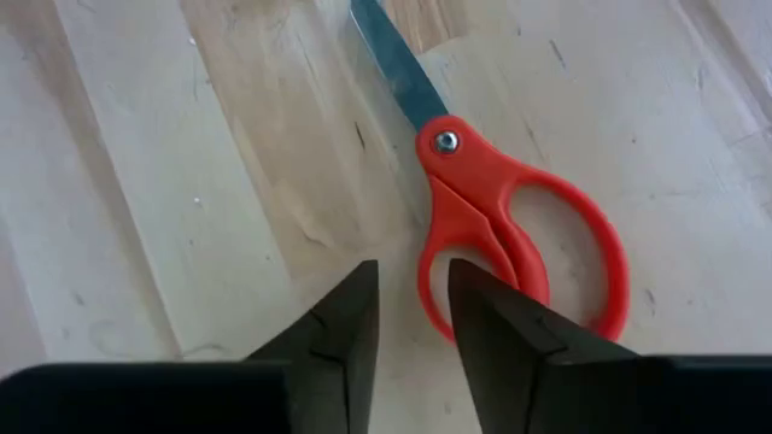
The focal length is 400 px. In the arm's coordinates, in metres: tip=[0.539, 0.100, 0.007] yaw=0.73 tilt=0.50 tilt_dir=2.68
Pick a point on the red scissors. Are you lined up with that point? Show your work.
Red scissors: at (506, 229)
Going straight down, the gripper lands at: (425, 281)
Gap right in the image ≈ 0.023 m
Gap up in the image ≈ 0.015 m
Image right, in the arm's axes = (cos(yaw), sin(yaw)) = (cos(0.73), sin(0.73)) = (0.745, 0.667)
Image up, in the arm's axes = (-sin(yaw), cos(yaw)) = (-0.667, 0.745)
Move = gap right · image right + gap up · image up = 0.023 · (0.745, 0.667) + 0.015 · (-0.667, 0.745) = (0.007, 0.027) m
Goal = tip + move = (0.539, 0.100) + (0.007, 0.027) = (0.546, 0.127) m
Length of the move = √(0.007² + 0.027²) = 0.028 m
Lined up (within 0.02 m)? 0.028 ≥ 0.02, so no
